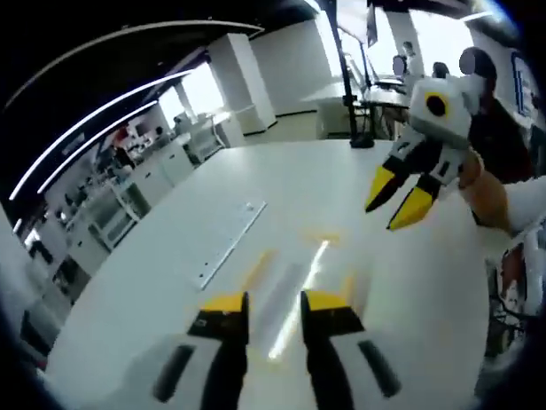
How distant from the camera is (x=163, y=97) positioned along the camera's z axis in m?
4.575

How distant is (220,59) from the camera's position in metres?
3.467

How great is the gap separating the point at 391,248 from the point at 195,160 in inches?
111.56

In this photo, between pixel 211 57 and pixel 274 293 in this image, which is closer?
pixel 274 293

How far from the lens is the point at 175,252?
1.571ft

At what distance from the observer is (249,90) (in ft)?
12.607

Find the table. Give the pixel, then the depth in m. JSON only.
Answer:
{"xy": [278, 215], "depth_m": 0.477}

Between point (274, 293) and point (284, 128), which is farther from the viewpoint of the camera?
point (284, 128)

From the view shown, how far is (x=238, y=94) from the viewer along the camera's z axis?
13.220 feet

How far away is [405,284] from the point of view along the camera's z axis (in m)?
0.233

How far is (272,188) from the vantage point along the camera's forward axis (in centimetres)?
59.0

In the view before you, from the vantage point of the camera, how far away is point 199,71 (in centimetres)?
434.3

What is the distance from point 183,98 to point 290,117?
3.618 metres

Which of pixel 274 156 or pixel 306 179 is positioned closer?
pixel 306 179

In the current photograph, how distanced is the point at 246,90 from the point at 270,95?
995 mm

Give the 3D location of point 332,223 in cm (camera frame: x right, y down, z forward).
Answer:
(13.3, 4.0, 40.1)

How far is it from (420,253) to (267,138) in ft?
12.670

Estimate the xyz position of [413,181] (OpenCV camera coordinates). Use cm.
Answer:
(39.2, -6.6, 41.1)
